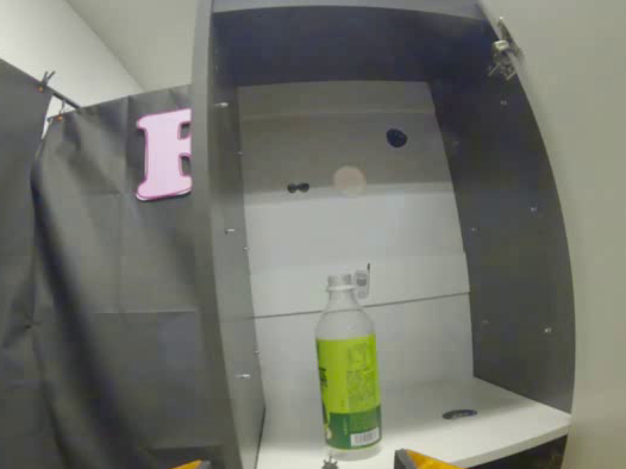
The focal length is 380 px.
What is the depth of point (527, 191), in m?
0.412
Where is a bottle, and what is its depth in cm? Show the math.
Pixel: (345, 329)
Opposite edges: (319, 369), (376, 364)
Span in the image = sqrt((376 - 319)^2 + (369 - 364)^2) = 57 px
Physical span: about 5.9 cm
Depth = focal length * physical span / span in the image = 380 * 5.9 / 57 = 39.3 cm
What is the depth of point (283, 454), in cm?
41.1
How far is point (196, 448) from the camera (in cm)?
92.9
